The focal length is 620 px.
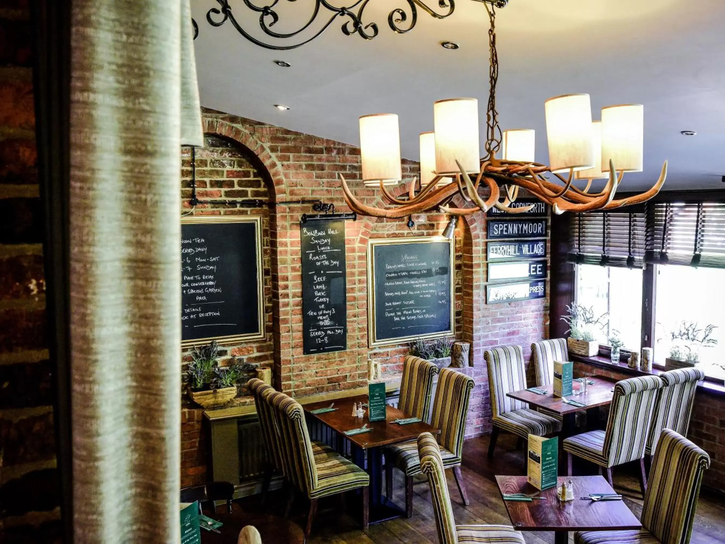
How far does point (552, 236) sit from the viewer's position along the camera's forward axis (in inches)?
239

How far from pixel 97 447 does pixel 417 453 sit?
4.06 meters

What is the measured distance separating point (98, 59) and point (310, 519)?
12.7 feet

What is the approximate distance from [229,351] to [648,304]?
3552 millimetres

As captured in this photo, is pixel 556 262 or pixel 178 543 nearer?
pixel 178 543

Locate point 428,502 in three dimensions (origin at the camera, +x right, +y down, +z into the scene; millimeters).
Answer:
(493, 1712, 4608)

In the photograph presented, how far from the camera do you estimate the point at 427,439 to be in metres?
3.16

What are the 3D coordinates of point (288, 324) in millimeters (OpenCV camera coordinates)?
(-567, 403, 4776)

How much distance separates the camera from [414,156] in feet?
16.5

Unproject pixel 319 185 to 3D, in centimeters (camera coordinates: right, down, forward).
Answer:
(-33, -67, 482)

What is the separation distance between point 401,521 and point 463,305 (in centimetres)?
215

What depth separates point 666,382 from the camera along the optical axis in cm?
437

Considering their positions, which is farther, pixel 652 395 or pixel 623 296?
pixel 623 296

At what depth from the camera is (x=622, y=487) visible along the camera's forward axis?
4810 millimetres

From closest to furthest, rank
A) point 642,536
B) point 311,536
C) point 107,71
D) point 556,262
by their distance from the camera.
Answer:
point 107,71
point 642,536
point 311,536
point 556,262

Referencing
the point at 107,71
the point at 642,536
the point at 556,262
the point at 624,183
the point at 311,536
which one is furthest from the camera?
the point at 556,262

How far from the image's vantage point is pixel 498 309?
18.9 ft

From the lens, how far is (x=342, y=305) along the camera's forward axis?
16.4 ft

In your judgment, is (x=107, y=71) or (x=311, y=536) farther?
(x=311, y=536)

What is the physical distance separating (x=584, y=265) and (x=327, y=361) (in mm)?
2743

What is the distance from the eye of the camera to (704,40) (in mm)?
2198

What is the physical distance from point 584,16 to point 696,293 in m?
3.63

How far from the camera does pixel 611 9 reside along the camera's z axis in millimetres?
2061
